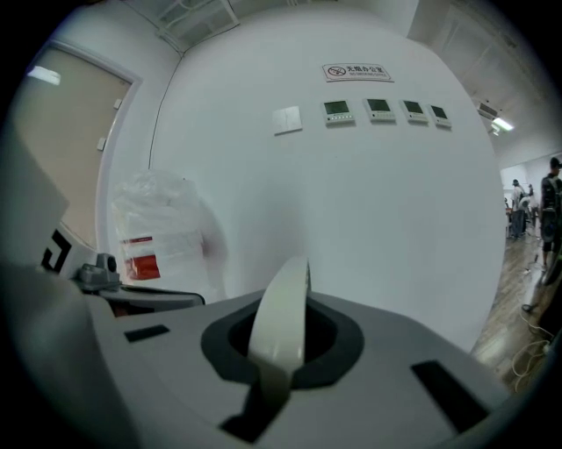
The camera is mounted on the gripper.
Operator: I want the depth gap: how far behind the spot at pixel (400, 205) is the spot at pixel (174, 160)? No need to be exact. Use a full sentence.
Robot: Seen from the camera, the spot at pixel (174, 160) lies further off than the spot at pixel (400, 205) by about 0.20 metres.
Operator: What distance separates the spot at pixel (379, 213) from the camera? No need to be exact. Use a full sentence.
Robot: Measured from the camera, the spot at pixel (379, 213) is 0.29 metres away.
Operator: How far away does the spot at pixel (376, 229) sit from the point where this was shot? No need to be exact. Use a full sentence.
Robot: The distance between the lens and the spot at pixel (376, 229) is 0.30 metres.
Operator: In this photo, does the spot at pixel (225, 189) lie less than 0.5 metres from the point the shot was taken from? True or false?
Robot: True.
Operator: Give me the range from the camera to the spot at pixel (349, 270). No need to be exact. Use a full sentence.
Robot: Looking through the camera, the spot at pixel (349, 270) is about 0.32 metres away.
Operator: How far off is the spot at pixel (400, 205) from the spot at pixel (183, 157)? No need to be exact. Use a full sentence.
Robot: The 3D distance between the spot at pixel (183, 157) and the spot at pixel (400, 205) comes to 0.79 metres.
